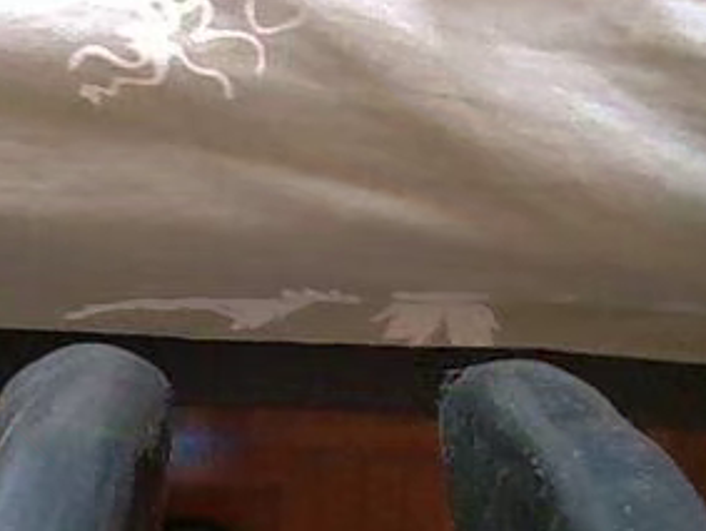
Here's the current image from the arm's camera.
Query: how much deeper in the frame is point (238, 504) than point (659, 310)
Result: 35.4 cm
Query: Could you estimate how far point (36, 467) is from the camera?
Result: 6.8 cm
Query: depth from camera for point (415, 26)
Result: 24.8 cm
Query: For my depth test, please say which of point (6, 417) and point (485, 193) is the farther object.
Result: Point (485, 193)
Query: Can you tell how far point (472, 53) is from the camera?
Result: 25.2 cm
